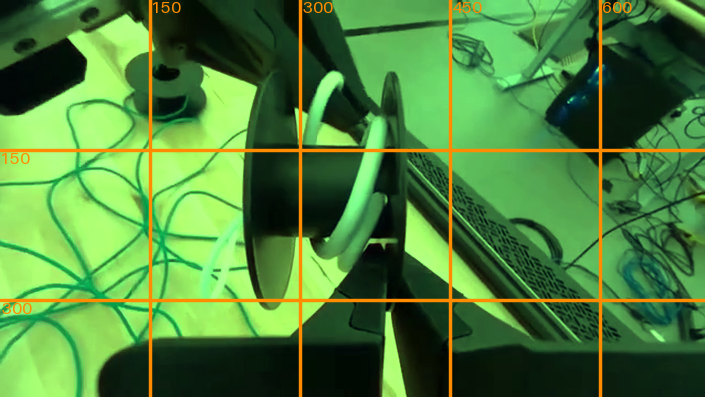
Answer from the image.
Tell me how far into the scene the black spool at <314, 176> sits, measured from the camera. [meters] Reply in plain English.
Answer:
0.10 metres from the camera.
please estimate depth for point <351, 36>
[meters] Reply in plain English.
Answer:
Its depth is about 2.10 metres.
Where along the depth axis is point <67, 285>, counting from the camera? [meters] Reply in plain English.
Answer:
Approximately 0.24 metres.
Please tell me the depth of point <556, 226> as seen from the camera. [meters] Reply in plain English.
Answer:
Somewhere near 1.60 metres.
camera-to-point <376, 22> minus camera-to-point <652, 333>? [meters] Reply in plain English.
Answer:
0.93 metres, approximately.
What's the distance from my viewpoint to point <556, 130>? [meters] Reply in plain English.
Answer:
Close to 2.13 metres.
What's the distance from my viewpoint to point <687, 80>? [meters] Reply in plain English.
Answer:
Close to 1.70 metres.
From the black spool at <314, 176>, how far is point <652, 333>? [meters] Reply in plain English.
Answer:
It's about 1.81 metres.
